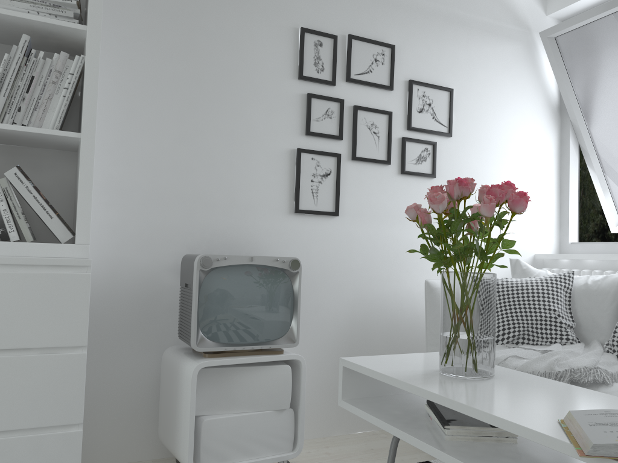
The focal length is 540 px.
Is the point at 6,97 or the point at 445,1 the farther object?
the point at 445,1

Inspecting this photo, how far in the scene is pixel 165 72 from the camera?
7.44 feet

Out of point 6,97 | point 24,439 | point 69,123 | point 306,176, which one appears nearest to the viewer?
point 24,439

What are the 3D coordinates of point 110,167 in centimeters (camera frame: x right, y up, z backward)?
(-80, 26, -216)

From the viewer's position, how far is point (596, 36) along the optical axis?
9.63ft

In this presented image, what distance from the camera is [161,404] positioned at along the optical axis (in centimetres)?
211

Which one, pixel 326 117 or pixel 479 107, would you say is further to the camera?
pixel 479 107

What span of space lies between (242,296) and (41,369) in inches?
27.4

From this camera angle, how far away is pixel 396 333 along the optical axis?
8.99ft

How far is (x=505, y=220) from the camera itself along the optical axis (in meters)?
1.56

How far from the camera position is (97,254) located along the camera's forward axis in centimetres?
213

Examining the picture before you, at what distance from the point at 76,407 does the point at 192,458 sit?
17.0 inches

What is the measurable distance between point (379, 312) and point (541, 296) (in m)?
0.76

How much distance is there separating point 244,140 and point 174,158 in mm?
329

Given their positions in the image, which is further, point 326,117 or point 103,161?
point 326,117

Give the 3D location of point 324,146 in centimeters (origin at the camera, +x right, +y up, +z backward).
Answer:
(7, 41, -259)

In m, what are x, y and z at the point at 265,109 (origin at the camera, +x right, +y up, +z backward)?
(-0.20, 0.56, -2.46)

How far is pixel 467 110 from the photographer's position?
299 centimetres

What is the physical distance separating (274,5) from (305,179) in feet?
2.71

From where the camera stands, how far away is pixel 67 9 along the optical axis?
1.88 metres

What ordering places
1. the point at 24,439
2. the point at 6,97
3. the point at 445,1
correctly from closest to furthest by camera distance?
the point at 24,439 → the point at 6,97 → the point at 445,1

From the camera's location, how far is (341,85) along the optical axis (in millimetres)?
2641

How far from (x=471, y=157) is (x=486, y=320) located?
5.39 ft
